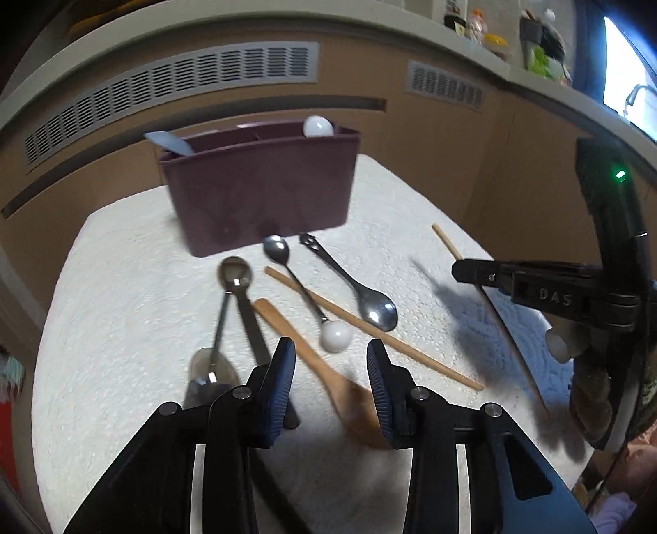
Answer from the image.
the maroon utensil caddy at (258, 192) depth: 21.0 centimetres
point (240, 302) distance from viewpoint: 19.4 centimetres
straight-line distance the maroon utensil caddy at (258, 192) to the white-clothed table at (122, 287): 17.0 centimetres
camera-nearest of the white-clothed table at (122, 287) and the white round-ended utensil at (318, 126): The white-clothed table
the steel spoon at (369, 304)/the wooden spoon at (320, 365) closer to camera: The wooden spoon
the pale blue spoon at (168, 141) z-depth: 17.1 centimetres
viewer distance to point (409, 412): 6.9 centimetres
